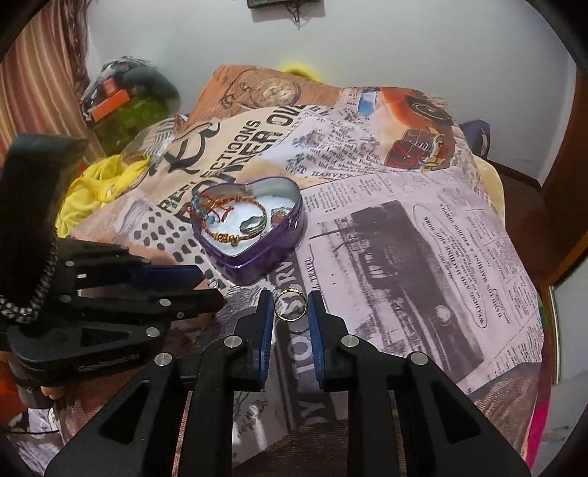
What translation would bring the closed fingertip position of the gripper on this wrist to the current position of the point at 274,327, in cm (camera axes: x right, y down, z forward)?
(-0.9, 1.9, 1.2)

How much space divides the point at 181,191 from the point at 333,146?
19.3 centimetres

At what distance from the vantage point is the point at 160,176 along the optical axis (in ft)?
0.84

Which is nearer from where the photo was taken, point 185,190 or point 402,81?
point 185,190

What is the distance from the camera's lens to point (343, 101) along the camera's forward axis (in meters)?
0.55

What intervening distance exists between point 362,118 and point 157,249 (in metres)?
0.48

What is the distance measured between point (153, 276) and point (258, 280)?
7.9 centimetres

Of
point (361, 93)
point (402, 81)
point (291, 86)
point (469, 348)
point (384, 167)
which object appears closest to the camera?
point (469, 348)

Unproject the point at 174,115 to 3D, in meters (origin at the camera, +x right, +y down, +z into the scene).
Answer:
(-0.890, -1.008, 1.425)

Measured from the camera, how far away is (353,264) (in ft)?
0.55

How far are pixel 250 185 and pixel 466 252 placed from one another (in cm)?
21.1

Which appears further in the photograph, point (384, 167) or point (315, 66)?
point (315, 66)

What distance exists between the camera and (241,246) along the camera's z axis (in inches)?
6.43

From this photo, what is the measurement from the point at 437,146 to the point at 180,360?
0.43 m

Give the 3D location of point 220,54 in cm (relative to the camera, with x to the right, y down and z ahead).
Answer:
(-41.6, -118.4, 101.9)

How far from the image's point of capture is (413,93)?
48.7 centimetres

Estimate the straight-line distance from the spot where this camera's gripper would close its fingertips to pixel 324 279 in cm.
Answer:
4.1

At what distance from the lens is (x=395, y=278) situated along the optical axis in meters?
0.15

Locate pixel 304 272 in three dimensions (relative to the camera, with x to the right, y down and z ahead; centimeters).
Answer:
(1.3, 2.2, 16.8)

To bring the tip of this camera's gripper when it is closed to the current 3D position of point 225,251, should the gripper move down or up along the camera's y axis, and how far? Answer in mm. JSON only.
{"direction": "up", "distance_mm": 30}

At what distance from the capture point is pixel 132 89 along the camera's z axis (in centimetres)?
97.3

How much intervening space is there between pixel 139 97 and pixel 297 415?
177.0cm

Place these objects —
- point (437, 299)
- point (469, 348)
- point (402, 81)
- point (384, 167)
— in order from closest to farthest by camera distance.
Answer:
point (469, 348)
point (437, 299)
point (384, 167)
point (402, 81)

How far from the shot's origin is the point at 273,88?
0.49m

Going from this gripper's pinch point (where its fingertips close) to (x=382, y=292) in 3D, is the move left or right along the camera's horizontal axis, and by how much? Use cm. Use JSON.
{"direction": "right", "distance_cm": 6.6}

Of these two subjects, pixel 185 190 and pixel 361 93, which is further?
pixel 361 93

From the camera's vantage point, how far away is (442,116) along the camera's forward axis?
424 millimetres
